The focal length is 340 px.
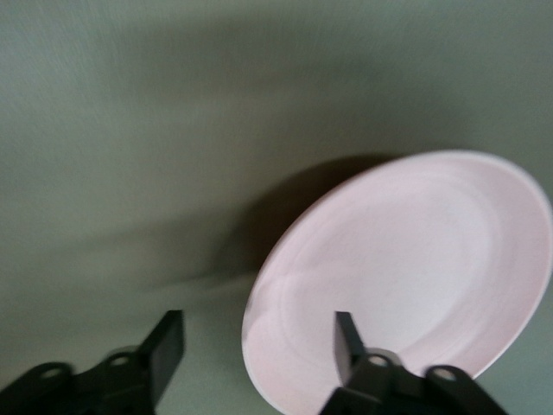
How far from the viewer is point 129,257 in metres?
0.181

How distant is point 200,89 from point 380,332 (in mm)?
199

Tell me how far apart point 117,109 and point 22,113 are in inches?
1.52

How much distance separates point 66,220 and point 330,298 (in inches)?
6.17

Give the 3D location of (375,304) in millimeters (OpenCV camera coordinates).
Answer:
(65, 64, 227)

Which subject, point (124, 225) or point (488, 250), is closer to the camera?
point (124, 225)

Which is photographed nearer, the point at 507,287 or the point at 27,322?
the point at 27,322

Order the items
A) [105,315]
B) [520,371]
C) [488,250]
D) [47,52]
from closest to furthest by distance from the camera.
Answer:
[47,52]
[105,315]
[488,250]
[520,371]

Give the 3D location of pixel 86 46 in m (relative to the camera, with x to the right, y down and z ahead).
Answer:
(-0.080, -0.069, 0.138)

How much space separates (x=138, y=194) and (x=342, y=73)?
0.118 metres

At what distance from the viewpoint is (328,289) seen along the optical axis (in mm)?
212

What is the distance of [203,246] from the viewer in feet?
0.617

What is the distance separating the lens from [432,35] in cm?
16.6

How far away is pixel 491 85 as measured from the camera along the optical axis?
0.604 ft

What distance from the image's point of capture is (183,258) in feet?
0.618

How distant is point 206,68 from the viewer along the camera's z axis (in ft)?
0.495

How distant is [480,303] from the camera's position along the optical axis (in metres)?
0.239

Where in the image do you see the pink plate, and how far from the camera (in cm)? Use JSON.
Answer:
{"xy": [407, 277], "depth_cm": 22.3}
